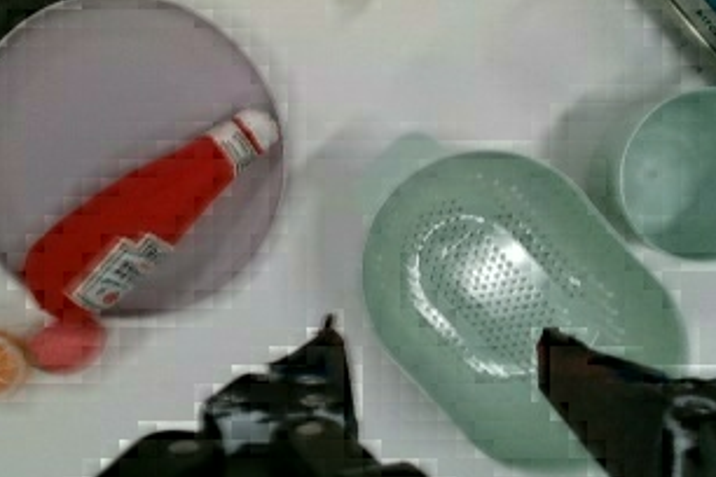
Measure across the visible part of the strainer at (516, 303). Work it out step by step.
True span: about 17.6 cm
Edges: (424, 388), (605, 221)
Span in the image = sqrt((605 - 424)^2 + (388 - 221)^2) = 246 px
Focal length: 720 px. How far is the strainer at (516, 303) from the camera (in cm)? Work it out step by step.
Depth = focal length * true span / span in the image = 720 * 17.6 / 246 = 51.5 cm
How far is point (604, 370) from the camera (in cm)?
15.1
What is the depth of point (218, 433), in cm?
11.2
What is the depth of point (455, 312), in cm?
55.1
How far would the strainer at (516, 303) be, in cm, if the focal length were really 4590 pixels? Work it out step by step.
Depth = focal length * true span / span in the image = 4590 * 17.6 / 246 = 328.4 cm
